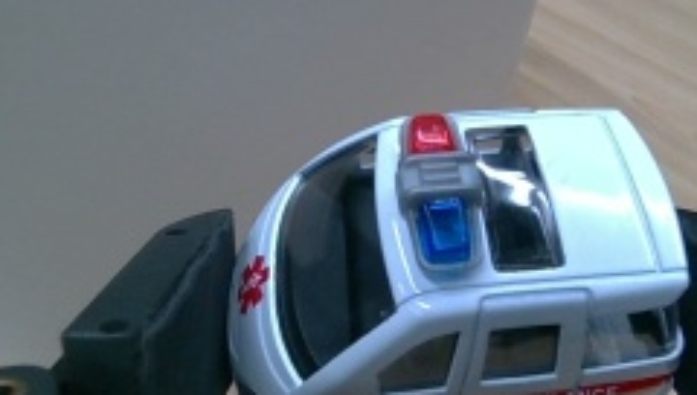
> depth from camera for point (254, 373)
8.3 cm
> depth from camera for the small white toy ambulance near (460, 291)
7.3 cm
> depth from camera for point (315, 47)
17.9 cm
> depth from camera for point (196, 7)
14.7 cm
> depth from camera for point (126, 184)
17.0 cm
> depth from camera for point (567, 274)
7.3 cm
